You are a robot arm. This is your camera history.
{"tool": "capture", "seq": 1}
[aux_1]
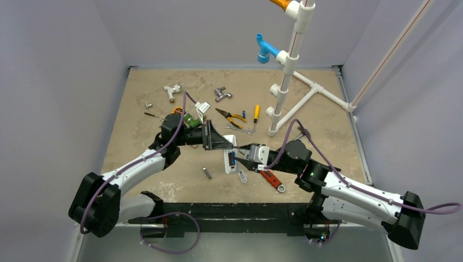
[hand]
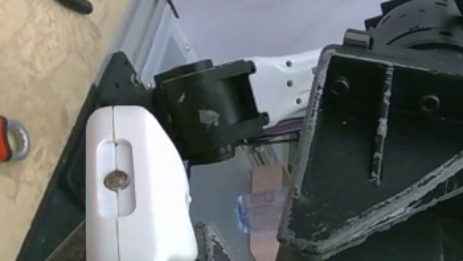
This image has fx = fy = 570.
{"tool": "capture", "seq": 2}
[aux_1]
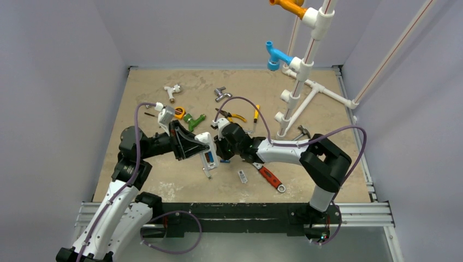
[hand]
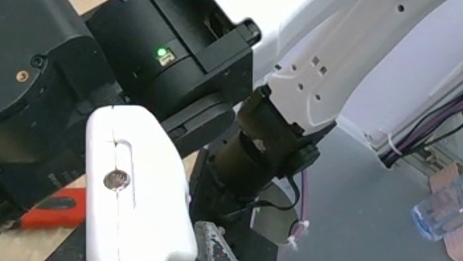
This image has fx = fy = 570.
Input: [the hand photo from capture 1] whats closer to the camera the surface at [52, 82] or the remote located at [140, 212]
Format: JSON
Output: {"value": "remote located at [140, 212]"}
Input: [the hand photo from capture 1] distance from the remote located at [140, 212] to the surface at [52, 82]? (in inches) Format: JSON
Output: {"value_in": 16.0}
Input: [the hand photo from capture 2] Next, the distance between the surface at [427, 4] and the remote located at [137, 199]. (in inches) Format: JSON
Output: {"value_in": 14.9}
